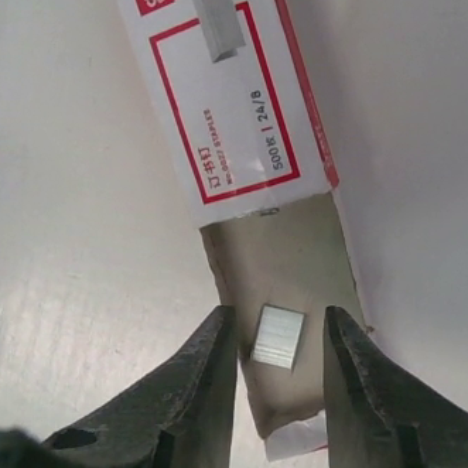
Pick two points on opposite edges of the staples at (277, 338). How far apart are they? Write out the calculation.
Real span: about 1.8 cm
Opposite edges: (271, 366), (285, 308)
Span in the image = sqrt((285 - 271)^2 + (366 - 308)^2) = 60 px
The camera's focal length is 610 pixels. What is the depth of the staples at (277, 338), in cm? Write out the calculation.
Distance = focal length * real span / span in the image = 610 * 1.8 / 60 = 18.3 cm
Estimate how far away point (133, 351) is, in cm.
17.8
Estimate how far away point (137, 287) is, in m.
0.174
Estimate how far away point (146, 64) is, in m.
0.148
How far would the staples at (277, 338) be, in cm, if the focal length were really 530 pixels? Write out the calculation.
Distance = focal length * real span / span in the image = 530 * 1.8 / 60 = 15.9 cm
